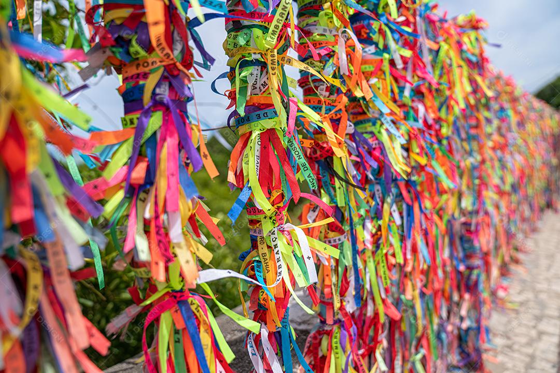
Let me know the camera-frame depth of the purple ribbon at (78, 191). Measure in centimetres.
It's 42.8cm away.
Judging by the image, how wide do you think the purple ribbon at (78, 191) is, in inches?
Best guess: 0.4in.
